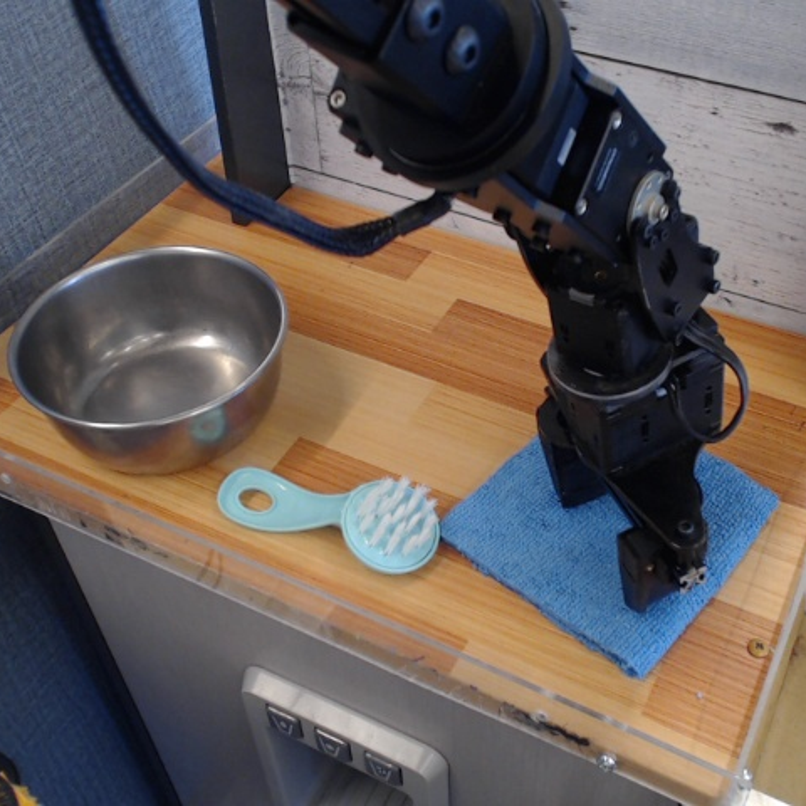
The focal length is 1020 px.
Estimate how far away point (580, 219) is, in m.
0.250
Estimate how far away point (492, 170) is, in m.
0.214
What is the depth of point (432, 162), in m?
0.215
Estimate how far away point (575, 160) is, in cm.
24.9
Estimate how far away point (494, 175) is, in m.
0.228
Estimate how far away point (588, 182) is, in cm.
24.8
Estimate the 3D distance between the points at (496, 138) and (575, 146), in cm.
4.3
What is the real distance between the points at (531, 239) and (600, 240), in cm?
2.4
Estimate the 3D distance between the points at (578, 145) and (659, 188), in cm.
3.7
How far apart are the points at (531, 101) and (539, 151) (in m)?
0.031
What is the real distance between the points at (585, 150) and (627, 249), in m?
0.037
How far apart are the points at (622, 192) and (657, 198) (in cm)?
2.0
